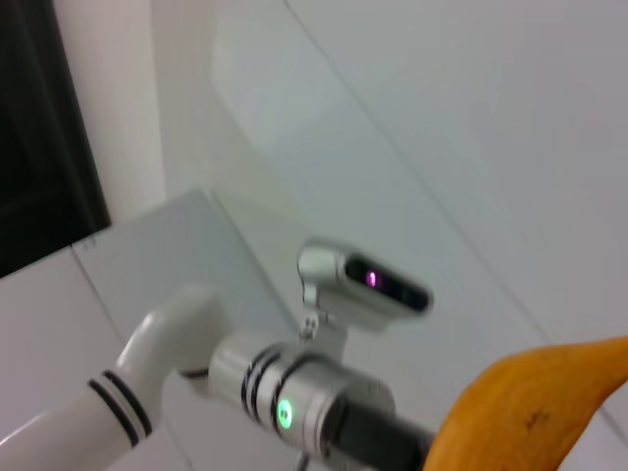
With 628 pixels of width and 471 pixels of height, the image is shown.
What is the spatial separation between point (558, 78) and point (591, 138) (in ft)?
0.19

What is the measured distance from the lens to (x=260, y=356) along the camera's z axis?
1.249 feet

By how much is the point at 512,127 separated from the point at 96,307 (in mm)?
1090

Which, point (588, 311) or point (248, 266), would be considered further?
point (248, 266)

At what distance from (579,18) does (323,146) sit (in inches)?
19.24

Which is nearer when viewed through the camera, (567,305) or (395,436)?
(395,436)

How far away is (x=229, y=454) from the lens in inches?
50.31

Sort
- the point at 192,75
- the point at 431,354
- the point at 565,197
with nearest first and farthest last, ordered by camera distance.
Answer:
the point at 565,197
the point at 431,354
the point at 192,75

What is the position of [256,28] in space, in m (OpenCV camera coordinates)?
(-0.102, -0.333, 0.954)

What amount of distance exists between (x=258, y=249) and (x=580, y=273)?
887 mm

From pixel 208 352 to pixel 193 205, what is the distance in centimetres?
106.9

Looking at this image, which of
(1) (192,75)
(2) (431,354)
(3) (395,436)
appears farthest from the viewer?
(1) (192,75)

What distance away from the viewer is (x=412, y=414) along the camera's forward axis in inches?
40.17

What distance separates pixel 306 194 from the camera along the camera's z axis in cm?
103.2

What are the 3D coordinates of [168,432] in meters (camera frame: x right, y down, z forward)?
(-0.328, 0.419, 1.288)

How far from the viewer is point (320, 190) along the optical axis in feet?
3.21

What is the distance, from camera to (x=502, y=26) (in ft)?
1.74

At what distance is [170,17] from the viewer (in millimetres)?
1268

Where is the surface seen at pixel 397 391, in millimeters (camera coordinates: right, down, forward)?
(133, 265, 1028)

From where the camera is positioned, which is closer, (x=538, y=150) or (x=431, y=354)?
(x=538, y=150)

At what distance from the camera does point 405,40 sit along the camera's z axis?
653 mm

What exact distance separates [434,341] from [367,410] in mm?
556

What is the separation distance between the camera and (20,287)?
137.1 centimetres
